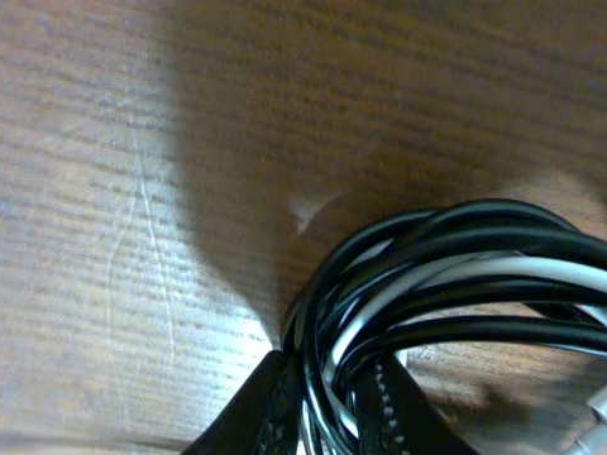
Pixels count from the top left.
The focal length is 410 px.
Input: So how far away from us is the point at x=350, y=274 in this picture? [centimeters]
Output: Looks like 8.4 centimeters.
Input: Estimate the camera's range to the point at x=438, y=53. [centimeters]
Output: It's about 7.0 centimeters away.
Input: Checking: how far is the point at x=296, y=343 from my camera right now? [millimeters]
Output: Around 89 millimeters.
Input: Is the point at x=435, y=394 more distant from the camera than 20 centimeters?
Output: Nope
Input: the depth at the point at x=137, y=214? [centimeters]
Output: That's 8.8 centimeters.
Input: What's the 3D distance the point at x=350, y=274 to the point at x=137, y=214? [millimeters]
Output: approx 46 millimeters
